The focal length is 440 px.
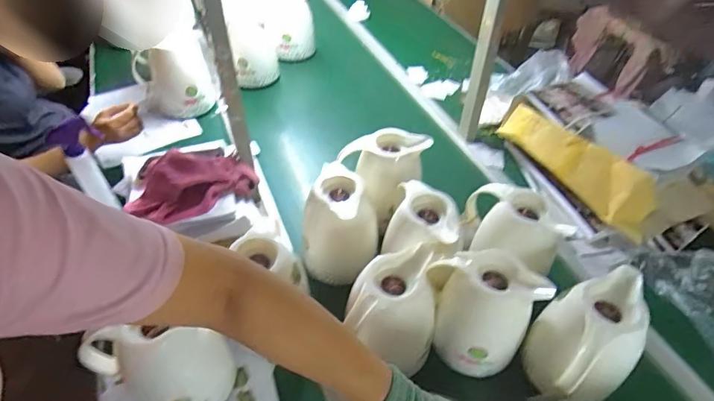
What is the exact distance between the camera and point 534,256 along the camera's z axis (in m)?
0.841

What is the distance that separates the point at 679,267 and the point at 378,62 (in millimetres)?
1018

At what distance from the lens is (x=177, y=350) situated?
23.70 inches

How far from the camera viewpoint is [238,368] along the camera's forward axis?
747 mm

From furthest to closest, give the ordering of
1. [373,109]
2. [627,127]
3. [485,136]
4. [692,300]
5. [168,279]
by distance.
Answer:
[373,109] > [485,136] > [627,127] > [692,300] > [168,279]

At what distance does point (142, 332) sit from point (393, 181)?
49.3 cm

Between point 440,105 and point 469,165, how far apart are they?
26.9 centimetres

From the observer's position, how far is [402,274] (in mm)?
667

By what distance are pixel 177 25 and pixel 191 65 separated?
0.122 metres

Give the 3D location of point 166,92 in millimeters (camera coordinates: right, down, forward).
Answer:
(-527, -300, 1230)

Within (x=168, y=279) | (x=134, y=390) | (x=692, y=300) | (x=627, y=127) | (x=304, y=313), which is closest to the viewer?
(x=168, y=279)

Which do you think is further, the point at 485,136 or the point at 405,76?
the point at 405,76

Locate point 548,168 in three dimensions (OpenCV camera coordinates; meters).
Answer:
(0.412, -0.070, 0.956)

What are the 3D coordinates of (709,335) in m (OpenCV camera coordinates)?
(0.625, 0.239, 0.790)

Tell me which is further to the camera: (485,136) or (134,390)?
(485,136)

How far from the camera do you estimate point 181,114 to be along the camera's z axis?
122.8 centimetres

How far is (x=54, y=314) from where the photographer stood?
299 millimetres

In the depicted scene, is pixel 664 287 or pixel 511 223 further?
pixel 664 287

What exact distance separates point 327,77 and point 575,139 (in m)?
0.842

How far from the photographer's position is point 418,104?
1.295m

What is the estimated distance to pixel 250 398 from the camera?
2.337 feet

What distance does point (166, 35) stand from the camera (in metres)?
1.412

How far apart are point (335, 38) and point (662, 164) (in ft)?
3.736
